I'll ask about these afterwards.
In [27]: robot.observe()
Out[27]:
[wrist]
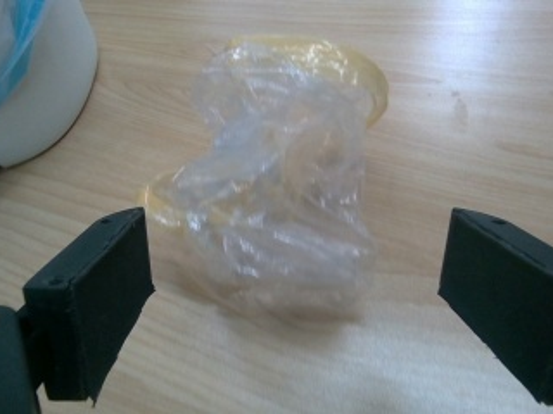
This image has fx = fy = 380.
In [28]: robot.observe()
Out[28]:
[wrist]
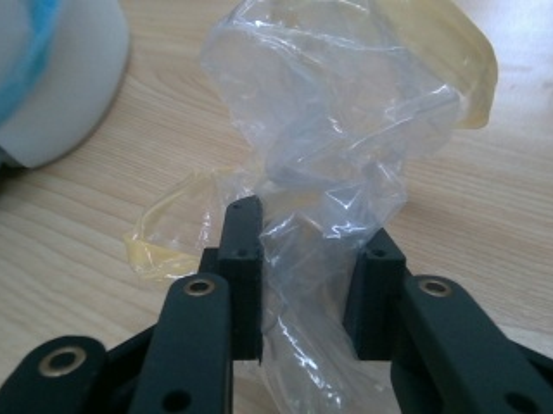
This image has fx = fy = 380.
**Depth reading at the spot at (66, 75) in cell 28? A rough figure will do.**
21 centimetres.

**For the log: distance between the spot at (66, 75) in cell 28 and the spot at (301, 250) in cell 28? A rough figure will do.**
19 centimetres.

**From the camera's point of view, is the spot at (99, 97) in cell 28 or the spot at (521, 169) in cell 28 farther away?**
The spot at (99, 97) in cell 28.

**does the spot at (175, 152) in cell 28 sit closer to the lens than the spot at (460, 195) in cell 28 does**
No.

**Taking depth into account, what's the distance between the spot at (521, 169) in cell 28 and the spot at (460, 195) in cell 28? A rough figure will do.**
3 centimetres.

